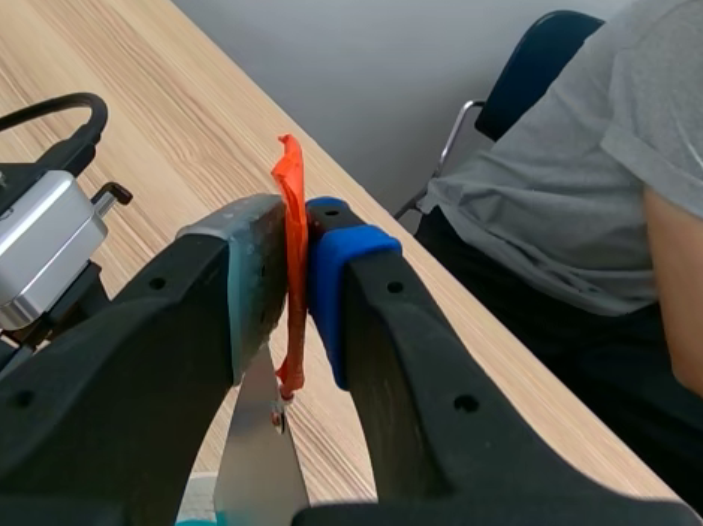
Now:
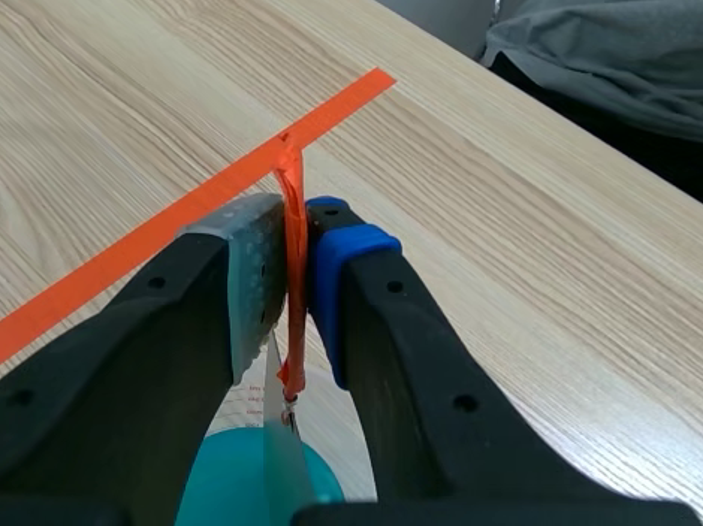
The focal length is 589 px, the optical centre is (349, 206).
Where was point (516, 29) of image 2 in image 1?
[453, 188]
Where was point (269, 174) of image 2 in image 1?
hidden
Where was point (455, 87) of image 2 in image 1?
hidden
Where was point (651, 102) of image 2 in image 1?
[548, 272]
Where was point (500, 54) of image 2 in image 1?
[436, 207]
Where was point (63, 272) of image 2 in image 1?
hidden
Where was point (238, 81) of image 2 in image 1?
hidden
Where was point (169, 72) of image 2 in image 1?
[172, 208]
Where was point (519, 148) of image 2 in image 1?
hidden
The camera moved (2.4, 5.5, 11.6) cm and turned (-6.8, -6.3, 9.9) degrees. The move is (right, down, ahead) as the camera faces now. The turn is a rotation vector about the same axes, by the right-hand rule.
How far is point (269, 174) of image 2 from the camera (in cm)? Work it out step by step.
Match in image 1: hidden, so can't triangulate
Depth by eye ≈ 35.6 cm
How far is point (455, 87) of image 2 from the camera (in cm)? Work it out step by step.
Match in image 1: hidden, so can't triangulate
Depth by eye ≈ 42.2 cm
